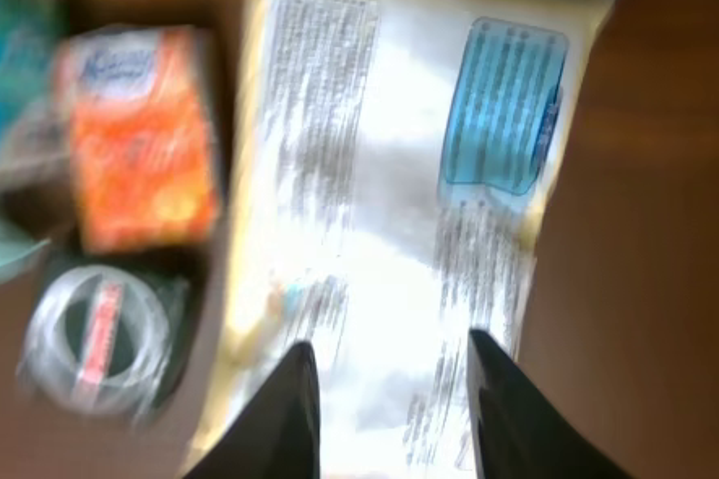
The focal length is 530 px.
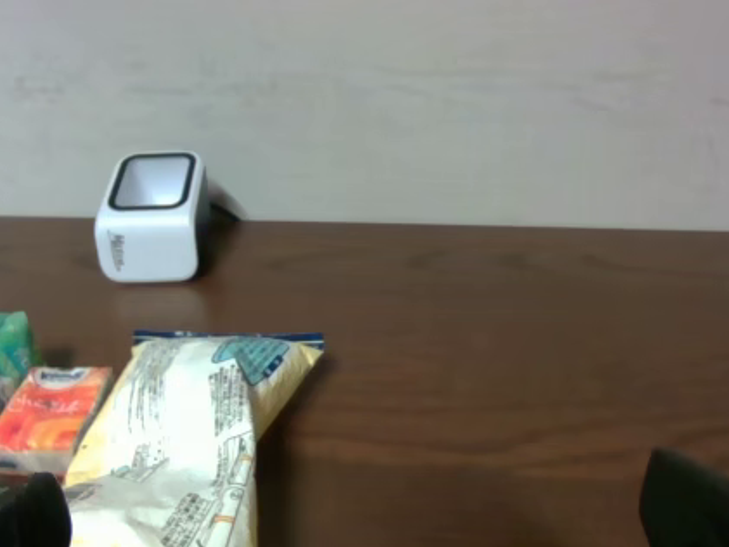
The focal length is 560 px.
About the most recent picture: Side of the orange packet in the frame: left.
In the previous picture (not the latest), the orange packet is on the left.
